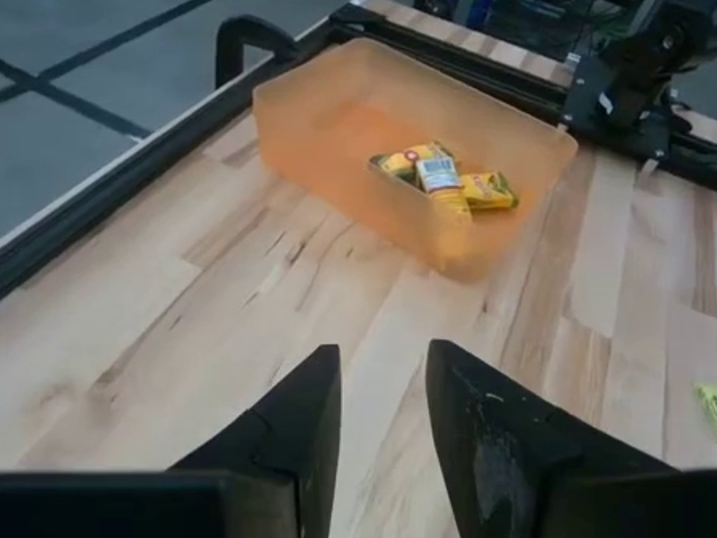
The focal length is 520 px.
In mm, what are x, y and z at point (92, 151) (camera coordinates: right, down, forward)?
(-945, -416, 1798)

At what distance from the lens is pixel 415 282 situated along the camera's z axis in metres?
0.427

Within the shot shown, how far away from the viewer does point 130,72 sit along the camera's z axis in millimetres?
2173

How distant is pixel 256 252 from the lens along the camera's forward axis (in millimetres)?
418

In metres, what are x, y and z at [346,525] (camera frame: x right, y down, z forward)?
(-0.007, 0.146, 0.293)

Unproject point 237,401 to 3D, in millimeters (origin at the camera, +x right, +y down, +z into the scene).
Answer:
(-78, 85, 331)

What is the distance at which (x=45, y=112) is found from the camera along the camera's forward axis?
6.222 feet

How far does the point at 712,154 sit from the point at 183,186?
59.9cm

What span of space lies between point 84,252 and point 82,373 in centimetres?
10.7

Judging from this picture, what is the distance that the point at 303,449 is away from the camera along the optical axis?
0.062 m

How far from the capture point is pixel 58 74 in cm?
207.4

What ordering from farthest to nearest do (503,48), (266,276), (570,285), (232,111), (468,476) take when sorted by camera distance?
1. (503,48)
2. (232,111)
3. (570,285)
4. (266,276)
5. (468,476)

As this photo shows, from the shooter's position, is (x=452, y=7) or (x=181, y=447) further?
(x=452, y=7)

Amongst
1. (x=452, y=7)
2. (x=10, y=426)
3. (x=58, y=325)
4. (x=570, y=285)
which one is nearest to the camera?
(x=10, y=426)

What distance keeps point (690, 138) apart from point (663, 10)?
17.4 centimetres

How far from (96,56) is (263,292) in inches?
90.61

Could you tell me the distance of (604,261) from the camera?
19.08 inches

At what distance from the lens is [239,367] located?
0.347 metres

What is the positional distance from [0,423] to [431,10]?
255.2cm

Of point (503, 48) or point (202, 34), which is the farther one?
point (202, 34)

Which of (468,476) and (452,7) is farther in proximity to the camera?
(452,7)

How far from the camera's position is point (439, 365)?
0.098 metres

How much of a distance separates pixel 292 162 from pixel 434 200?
14.3 centimetres
